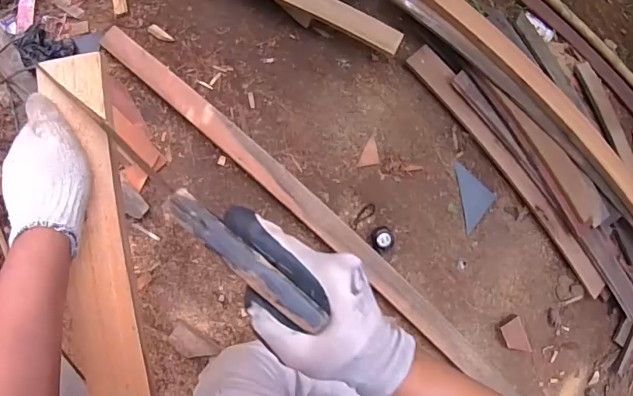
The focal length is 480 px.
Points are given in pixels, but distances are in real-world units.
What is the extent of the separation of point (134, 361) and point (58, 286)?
5.20 inches

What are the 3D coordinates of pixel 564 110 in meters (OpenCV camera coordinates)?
(0.758, -0.278, 1.291)

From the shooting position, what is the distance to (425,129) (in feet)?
4.46

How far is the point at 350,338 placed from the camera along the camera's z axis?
1.009ft

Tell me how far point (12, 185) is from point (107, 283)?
0.13m

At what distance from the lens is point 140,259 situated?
48.99 inches

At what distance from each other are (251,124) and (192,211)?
3.328ft

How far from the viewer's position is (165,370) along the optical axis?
1245mm

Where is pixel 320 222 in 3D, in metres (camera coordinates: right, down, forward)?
(0.011, 0.064, 1.239)

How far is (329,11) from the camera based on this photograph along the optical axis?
125.5 cm

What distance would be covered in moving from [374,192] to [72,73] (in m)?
1.03

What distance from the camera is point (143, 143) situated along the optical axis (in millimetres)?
1262

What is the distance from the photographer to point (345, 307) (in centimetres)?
30.8

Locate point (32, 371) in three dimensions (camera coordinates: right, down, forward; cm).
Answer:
(-19.2, 11.5, 26.5)

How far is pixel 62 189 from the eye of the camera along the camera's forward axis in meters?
0.36

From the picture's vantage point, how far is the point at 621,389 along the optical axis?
1402 mm
